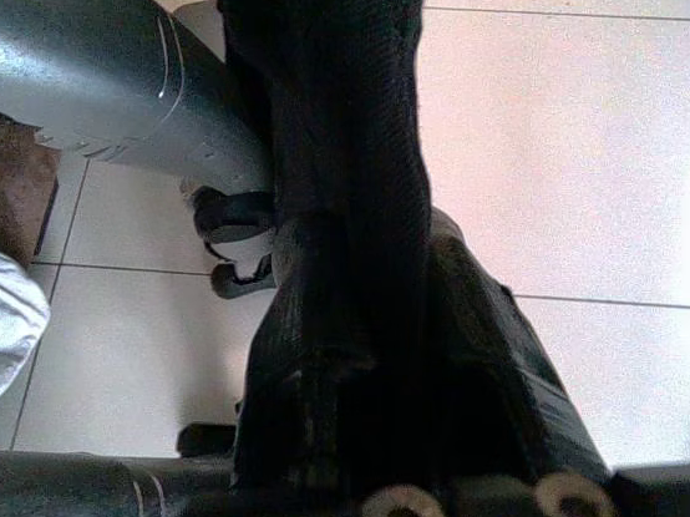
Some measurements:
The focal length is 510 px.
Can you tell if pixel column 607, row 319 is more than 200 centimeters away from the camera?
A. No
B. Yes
A
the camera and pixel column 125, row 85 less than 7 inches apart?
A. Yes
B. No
B
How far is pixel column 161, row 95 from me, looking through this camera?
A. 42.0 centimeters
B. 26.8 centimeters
B
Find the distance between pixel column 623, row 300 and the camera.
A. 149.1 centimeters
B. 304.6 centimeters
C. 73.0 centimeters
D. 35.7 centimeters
C
